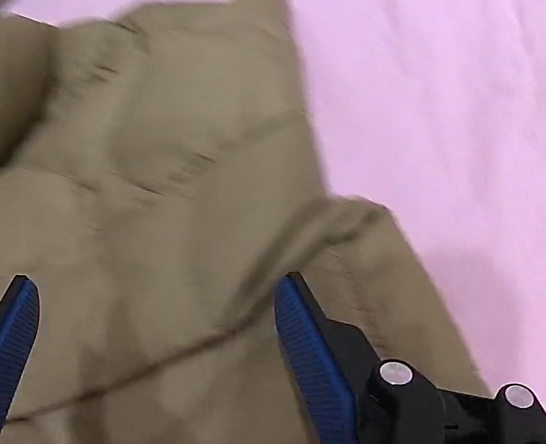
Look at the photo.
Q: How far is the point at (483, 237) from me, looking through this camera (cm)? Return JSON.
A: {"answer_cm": 14.2}
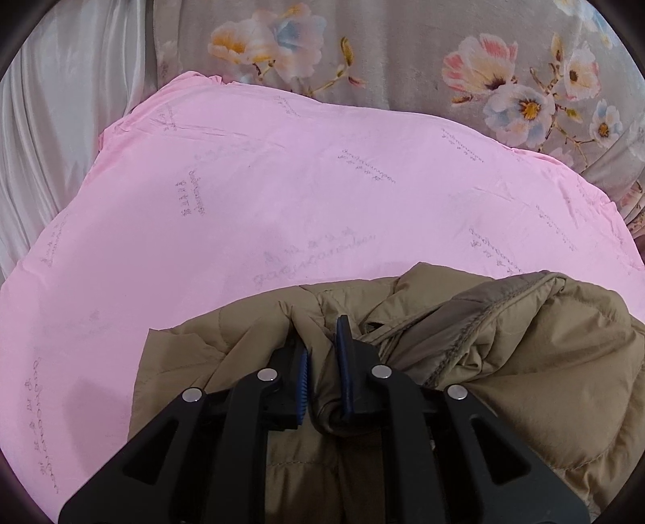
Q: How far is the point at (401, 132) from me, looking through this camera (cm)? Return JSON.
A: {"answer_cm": 39.1}
